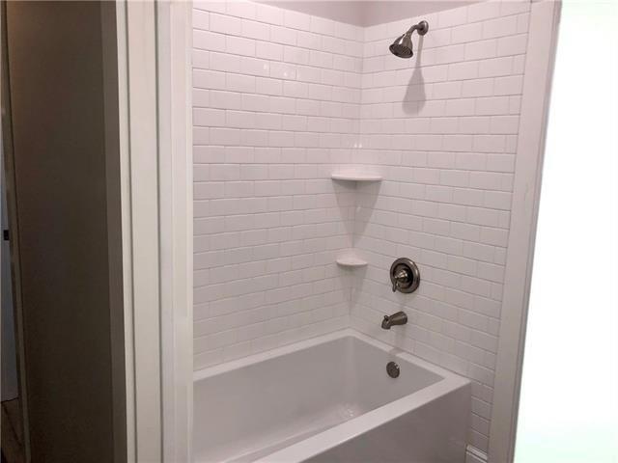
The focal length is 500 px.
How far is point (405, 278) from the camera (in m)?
2.455
